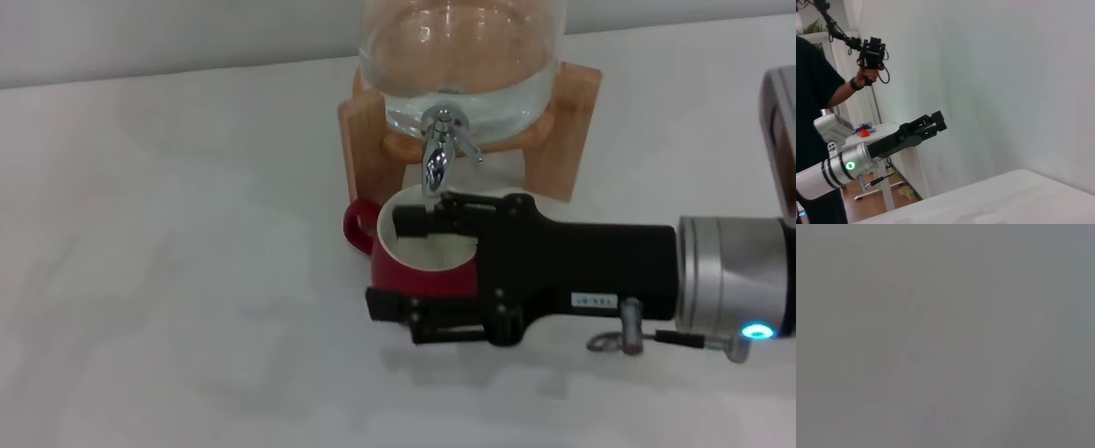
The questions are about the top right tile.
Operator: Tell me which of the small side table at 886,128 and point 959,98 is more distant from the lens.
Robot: small side table at 886,128
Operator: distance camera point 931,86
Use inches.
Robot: 53.2
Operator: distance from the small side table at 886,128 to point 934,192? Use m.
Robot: 0.731
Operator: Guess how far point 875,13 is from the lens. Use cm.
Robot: 205.8
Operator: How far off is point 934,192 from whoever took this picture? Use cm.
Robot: 178.7
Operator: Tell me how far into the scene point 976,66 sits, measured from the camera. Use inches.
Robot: 36.3
